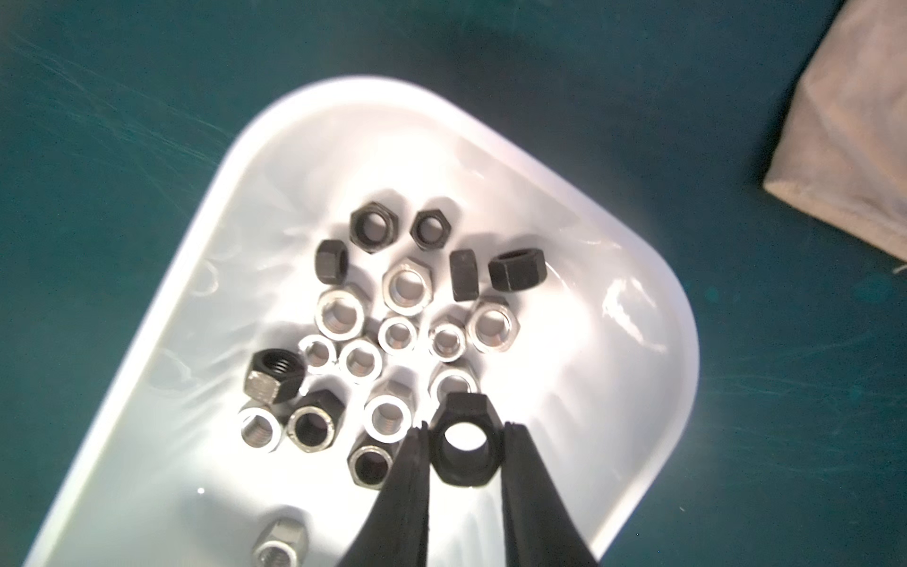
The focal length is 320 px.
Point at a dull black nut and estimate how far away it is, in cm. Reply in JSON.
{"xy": [373, 209], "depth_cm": 14.5}
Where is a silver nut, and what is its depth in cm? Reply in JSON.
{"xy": [407, 290], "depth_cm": 15.9}
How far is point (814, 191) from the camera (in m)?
0.155
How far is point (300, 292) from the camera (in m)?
0.158
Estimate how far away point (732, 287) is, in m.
0.166
